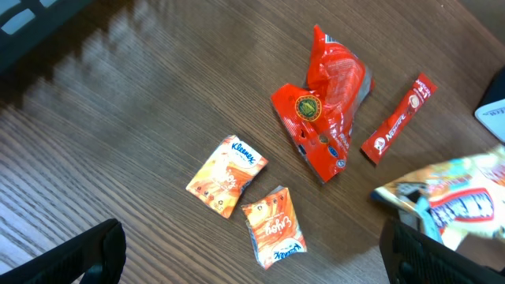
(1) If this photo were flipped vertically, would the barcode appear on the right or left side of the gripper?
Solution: Right.
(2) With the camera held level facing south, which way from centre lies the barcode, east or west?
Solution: West.
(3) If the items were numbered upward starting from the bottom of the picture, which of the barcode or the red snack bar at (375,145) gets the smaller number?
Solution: The red snack bar.
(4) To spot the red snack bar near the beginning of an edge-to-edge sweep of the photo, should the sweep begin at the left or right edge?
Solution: Right.
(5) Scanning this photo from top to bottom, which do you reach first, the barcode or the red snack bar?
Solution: The barcode.
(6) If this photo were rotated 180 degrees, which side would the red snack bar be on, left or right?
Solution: Left.
